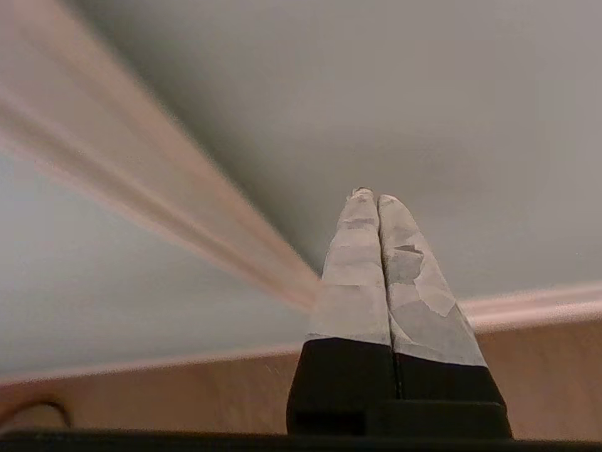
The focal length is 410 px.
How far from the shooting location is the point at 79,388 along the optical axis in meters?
0.903

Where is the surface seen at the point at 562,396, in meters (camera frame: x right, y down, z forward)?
(0.508, 0.332, 0.730)

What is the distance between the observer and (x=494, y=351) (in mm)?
777

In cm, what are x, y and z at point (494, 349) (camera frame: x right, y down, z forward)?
(39.2, 25.2, 77.8)

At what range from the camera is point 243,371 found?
2.799 feet

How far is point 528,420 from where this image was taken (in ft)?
2.381

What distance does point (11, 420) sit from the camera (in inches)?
34.70

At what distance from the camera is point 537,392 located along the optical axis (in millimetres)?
739

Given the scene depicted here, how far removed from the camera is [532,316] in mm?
737

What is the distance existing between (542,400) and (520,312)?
183 mm

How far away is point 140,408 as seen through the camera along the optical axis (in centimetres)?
86.5

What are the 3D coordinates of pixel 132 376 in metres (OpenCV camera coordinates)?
(-0.360, 0.323, 0.889)

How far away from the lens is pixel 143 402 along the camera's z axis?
34.18 inches
